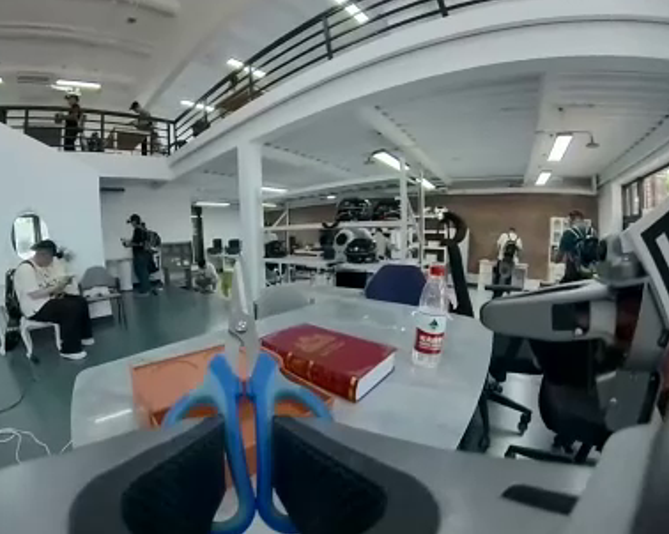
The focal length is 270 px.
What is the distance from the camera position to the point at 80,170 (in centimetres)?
216.3

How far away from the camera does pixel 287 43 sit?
9.794 ft

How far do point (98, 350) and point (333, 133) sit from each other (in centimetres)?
410.9

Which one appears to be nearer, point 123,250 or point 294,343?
point 294,343

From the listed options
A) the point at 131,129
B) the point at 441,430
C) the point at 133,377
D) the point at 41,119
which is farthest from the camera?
the point at 131,129

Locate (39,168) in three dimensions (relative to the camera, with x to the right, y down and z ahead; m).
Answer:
(-3.122, -1.232, 1.721)

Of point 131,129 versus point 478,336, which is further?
point 131,129

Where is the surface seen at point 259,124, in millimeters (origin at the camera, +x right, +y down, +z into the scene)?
(-867, -1854, 3152)

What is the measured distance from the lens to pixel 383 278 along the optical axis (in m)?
1.955

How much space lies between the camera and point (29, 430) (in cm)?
68.8

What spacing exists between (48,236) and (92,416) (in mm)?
3193

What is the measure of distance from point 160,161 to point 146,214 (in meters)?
1.107

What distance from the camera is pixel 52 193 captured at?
6.158 ft

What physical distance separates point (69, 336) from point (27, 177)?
193.5cm

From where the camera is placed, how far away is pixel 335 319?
96.5 cm

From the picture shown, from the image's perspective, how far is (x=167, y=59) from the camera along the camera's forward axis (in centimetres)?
389.1

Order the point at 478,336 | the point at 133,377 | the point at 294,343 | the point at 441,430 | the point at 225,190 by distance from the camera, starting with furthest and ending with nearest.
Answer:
the point at 225,190
the point at 478,336
the point at 294,343
the point at 441,430
the point at 133,377

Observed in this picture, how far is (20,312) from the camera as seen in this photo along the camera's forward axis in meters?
1.302

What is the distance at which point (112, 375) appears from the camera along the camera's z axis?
1.368 feet

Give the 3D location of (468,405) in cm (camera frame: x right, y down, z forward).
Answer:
(25.8, 24.4, 46.3)

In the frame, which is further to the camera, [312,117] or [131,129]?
[131,129]

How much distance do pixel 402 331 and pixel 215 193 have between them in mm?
5815

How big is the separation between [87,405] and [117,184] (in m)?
5.295
